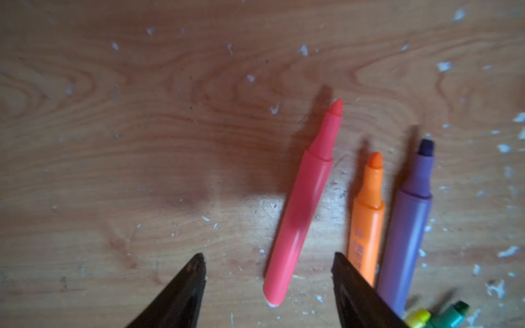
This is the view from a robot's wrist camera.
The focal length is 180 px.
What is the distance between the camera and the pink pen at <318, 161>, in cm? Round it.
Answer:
Around 9 cm.
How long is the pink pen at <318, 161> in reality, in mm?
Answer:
Around 120 mm.
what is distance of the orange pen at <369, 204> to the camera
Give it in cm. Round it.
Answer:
Around 10 cm.
